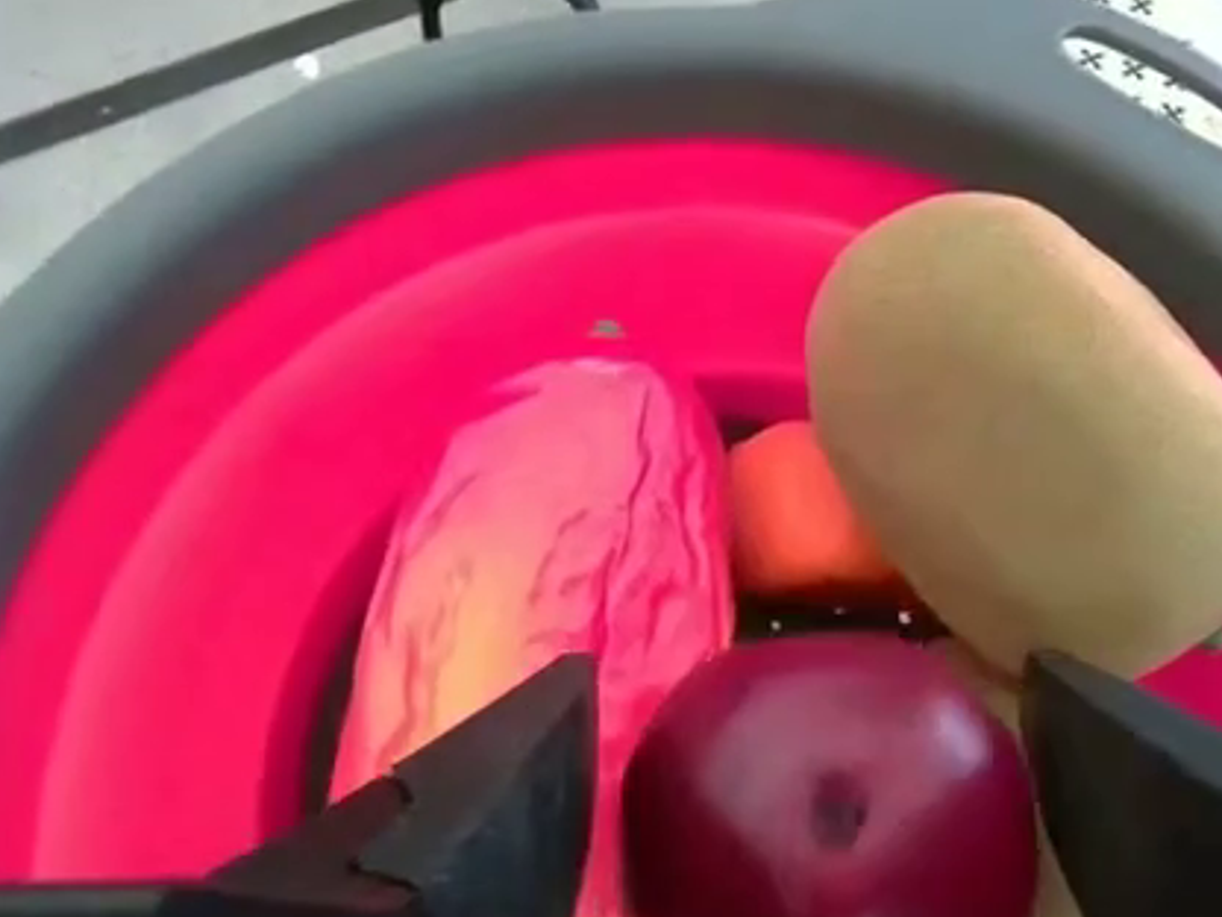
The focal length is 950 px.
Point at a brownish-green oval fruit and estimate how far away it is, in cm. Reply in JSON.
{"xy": [1047, 448], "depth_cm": 11.2}
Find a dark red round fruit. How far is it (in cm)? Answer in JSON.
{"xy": [832, 830], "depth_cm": 9.1}
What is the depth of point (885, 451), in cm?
12.4
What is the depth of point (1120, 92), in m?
0.14
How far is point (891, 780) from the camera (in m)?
0.09
